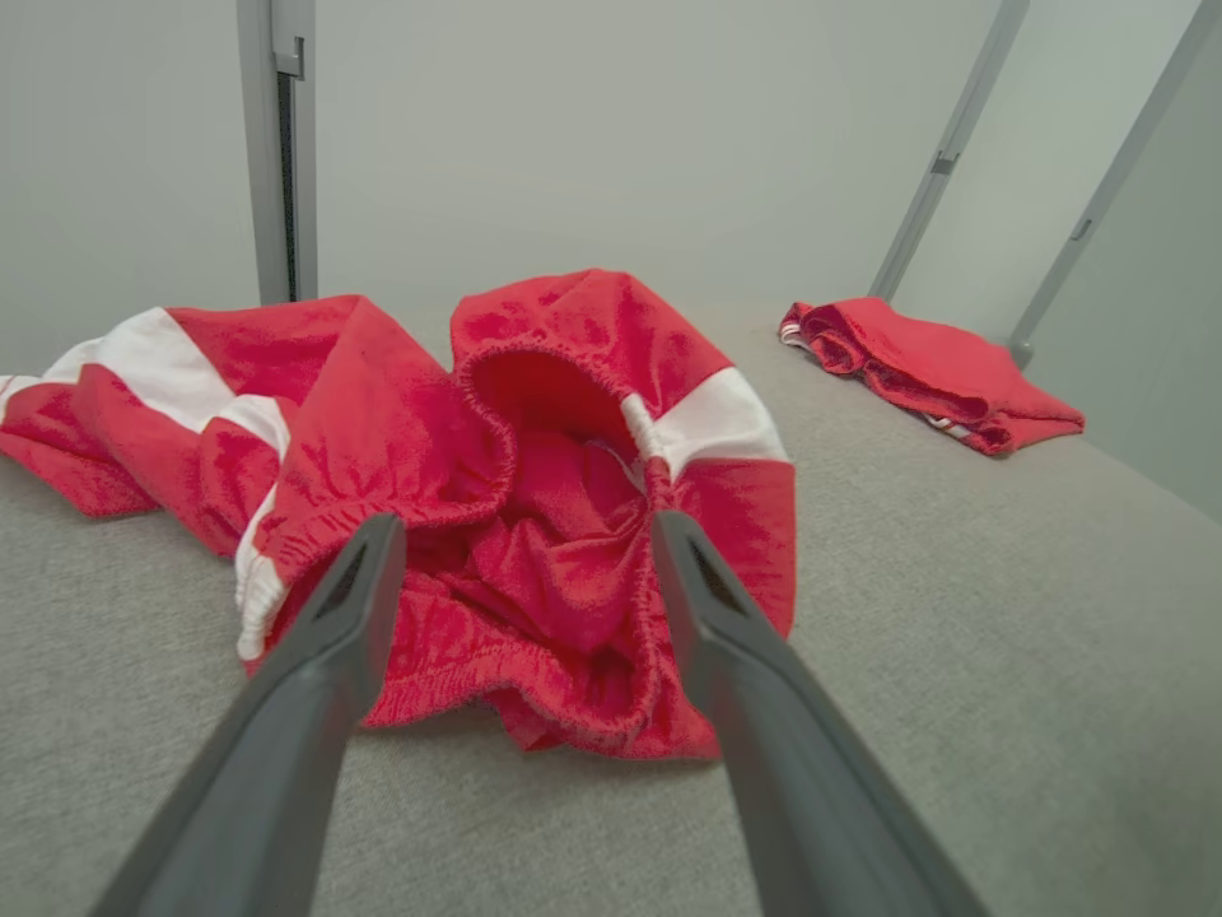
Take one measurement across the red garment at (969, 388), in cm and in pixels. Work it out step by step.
Actual size ≈ 19.3 cm
Endpoints: (817, 307), (1057, 435)
Apparent size = √((1057 - 817)² + (435 - 307)²) = 272 px
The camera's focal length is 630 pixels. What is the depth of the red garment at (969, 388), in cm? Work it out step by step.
Distance from the camera = focal length · actual size / apparent size = 630 · 19.3 / 272 = 44.7 cm
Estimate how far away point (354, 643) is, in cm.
8.0
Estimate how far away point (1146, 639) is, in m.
0.280
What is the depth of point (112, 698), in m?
0.167
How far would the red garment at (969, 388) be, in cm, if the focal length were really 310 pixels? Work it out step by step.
Distance from the camera = focal length · actual size / apparent size = 310 · 19.3 / 272 = 22.0 cm
